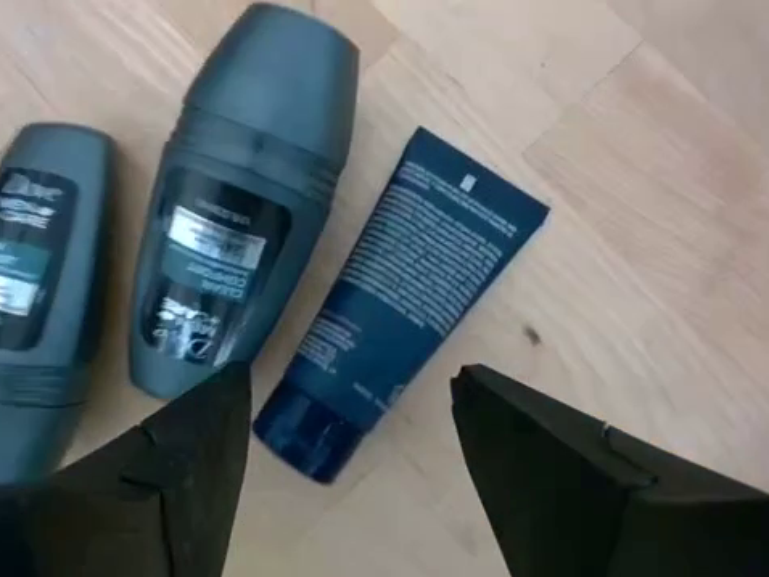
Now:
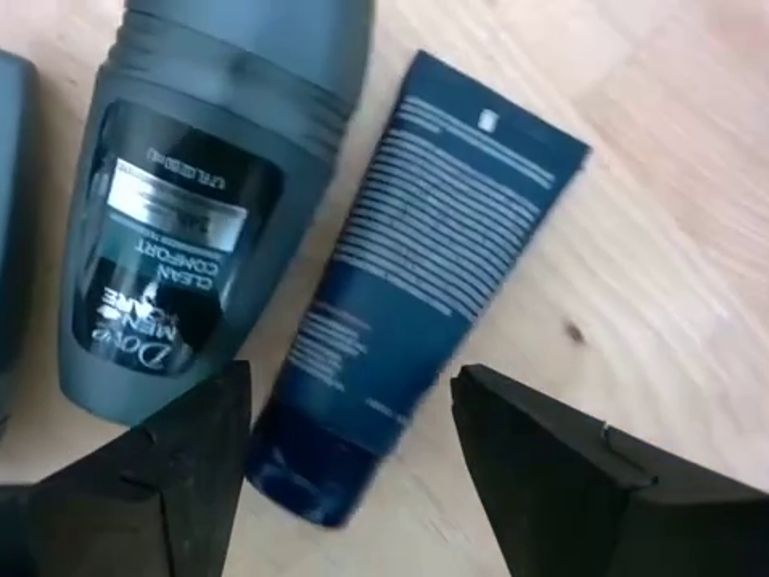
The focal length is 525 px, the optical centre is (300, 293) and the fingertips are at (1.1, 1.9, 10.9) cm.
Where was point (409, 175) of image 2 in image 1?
[402, 220]
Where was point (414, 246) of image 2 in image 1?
[400, 272]
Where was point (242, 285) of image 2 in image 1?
[264, 294]
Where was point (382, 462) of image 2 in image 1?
[365, 434]
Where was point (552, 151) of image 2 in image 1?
[518, 210]
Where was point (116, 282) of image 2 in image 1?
[172, 293]
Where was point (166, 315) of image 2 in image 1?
[208, 317]
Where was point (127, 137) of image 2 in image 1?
[183, 191]
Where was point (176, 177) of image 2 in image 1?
[216, 218]
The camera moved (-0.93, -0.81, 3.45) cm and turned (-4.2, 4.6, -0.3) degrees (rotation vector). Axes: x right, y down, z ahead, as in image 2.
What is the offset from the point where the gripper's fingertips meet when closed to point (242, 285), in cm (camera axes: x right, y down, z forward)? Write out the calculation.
Match in image 1: (264, 294)
Lens distortion: small
Without the rotation = (264, 294) rotated by (4.2, -4.6, 0.3) degrees = (221, 255)
Shift in y = 255 - 285 = -30 px
Pixels from centre = 255 - 293 = -38 px
Depth = (focal length · move down - pixels from centre · move ahead) / shift = (525 · (-0.81) - (-38) · 3.45) / (-30) = (-425.25 - (-131.1)) / (-30) = -294.15 / (-30) = 9.8 cm
Right of the camera = (x - centre x) · depth / focal length = (242 - 300) · 9.8 / 525 = -1.1 cm
Down from the camera = (y - centre y) · depth / focal length = (285 - 293) · 9.8 / 525 = -0.1 cm
From the fingertips = (right, down, depth) - fingertips = (-1.1, -0.1, 9.8) - (1.1, 1.9, 10.9) = (-2.2, -2.0, -1.1) cm
Would closing now pinch that exact spot? no
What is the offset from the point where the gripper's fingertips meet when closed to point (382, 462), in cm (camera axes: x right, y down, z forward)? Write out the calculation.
Match in image 1: (365, 434)
Lens distortion: small
Without the rotation = (365, 434) rotated by (4.2, -4.6, 0.3) degrees = (321, 393)
Shift in y = 393 - 462 = -69 px
Pixels from centre = 393 - 293 = 100 px
Depth = (focal length · move down - pixels from centre · move ahead) / shift = (525 · (-0.81) - 100 · 3.45) / (-69) = (-425.25 - 345) / (-69) = -770.25 / (-69) = 11.2 cm
Right of the camera = (x - centre x) · depth / focal length = (382 - 300) · 11.2 / 525 = 1.7 cm
Down from the camera = (y - centre y) · depth / focal length = (462 - 293) · 11.2 / 525 = 3.6 cm
From the fingertips = (right, down, depth) - fingertips = (1.7, 3.6, 11.2) - (1.1, 1.9, 10.9) = (0.6, 1.7, 0.3) cm
Would closing now pinch that exact spot? maybe
